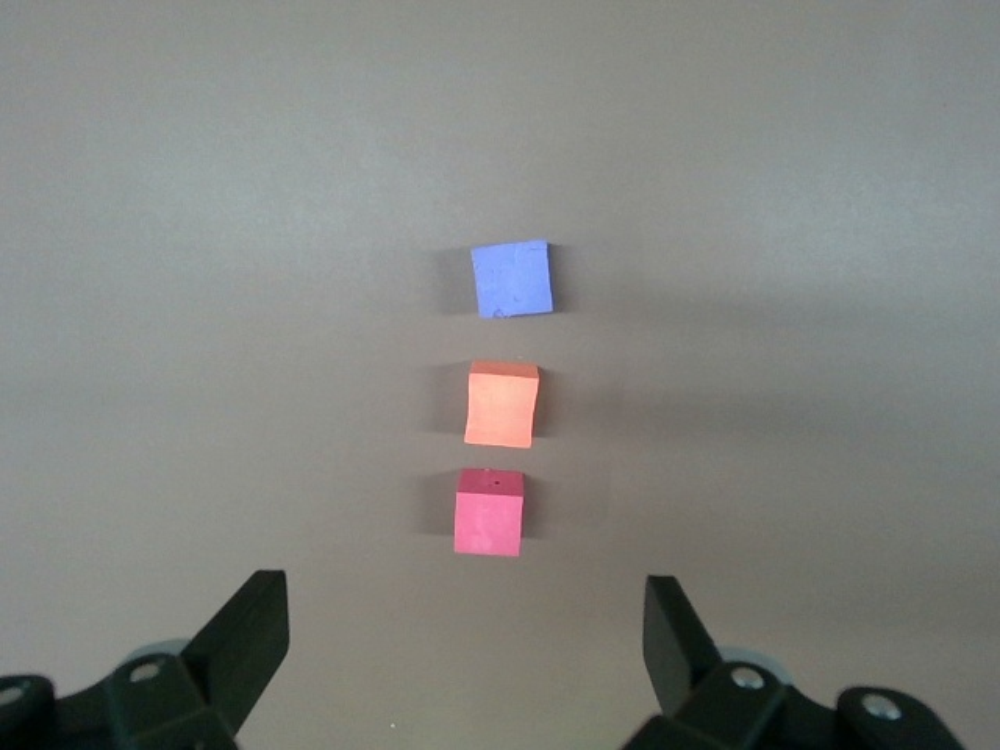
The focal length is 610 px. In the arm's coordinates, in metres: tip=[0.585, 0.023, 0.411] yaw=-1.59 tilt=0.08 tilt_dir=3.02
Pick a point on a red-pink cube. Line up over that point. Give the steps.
Red-pink cube: at (491, 496)
Where the gripper would land: (496, 383)
Error right in the image ≈ -0.006 m
Error up in the image ≈ -0.102 m
Image right, in the arm's axes = (cos(yaw), sin(yaw)) = (cos(-1.59), sin(-1.59)) = (-0.019, -1.000)
Image up, in the arm's axes = (-sin(yaw), cos(yaw)) = (1.000, -0.019)
Move = error right × image right + error up × image up = -0.006 × (-0.019, -1.000) + (-0.102) × (1.000, -0.019) = (-0.102, 0.008) m
New position = tip + move = (0.585, 0.023) + (-0.102, 0.008) = (0.483, 0.031) m
Length of the move = √((-0.102)² + 0.008²) = 0.102 m
Already lined up (within 0.02 m)? 0.102 ≥ 0.02, so no
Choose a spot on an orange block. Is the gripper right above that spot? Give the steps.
Orange block: at (502, 386)
Where the gripper would land: (496, 383)
Error right in the image ≈ 0.005 m
Error up in the image ≈ -0.003 m
Image right, in the arm's axes = (cos(yaw), sin(yaw)) = (cos(-1.59), sin(-1.59)) = (-0.019, -1.000)
Image up, in the arm's axes = (-sin(yaw), cos(yaw)) = (1.000, -0.019)
Move = error right × image right + error up × image up = 0.005 × (-0.019, -1.000) + (-0.003) × (1.000, -0.019) = (-0.003, -0.005) m
New position = tip + move = (0.585, 0.023) + (-0.003, -0.005) = (0.582, 0.018) m
Length of the move = √((-0.003)² + (-0.005)²) = 0.006 m
Lined up (within 0.02 m)? 0.006 < 0.02, so yes
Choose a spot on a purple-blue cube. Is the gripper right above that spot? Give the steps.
Purple-blue cube: at (511, 272)
Where the gripper would land: (496, 383)
Error right in the image ≈ 0.015 m
Error up in the image ≈ 0.093 m
Image right, in the arm's axes = (cos(yaw), sin(yaw)) = (cos(-1.59), sin(-1.59)) = (-0.019, -1.000)
Image up, in the arm's axes = (-sin(yaw), cos(yaw)) = (1.000, -0.019)
Move = error right × image right + error up × image up = 0.015 × (-0.019, -1.000) + 0.093 × (1.000, -0.019) = (0.093, -0.017) m
New position = tip + move = (0.585, 0.023) + (0.093, -0.017) = (0.678, 0.006) m
Length of the move = √(0.093² + (-0.017)²) = 0.095 m
Lined up (within 0.02 m)? 0.095 ≥ 0.02, so no
